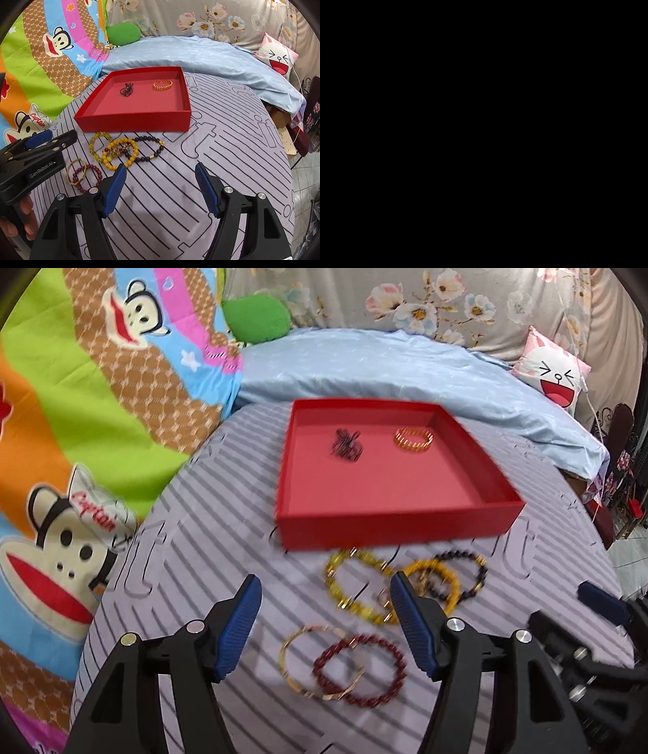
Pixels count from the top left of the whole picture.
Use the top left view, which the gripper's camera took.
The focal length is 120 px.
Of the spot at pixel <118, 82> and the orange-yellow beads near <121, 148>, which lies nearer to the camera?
Closer: the orange-yellow beads near <121, 148>
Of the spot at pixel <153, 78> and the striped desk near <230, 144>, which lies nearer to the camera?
Closer: the striped desk near <230, 144>
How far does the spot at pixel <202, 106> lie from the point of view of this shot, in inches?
11.3 inches from the camera.
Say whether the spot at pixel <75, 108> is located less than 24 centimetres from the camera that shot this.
no
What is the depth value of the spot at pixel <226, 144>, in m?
That's 0.210 metres.
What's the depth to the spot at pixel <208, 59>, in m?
Roughly 0.463 metres.
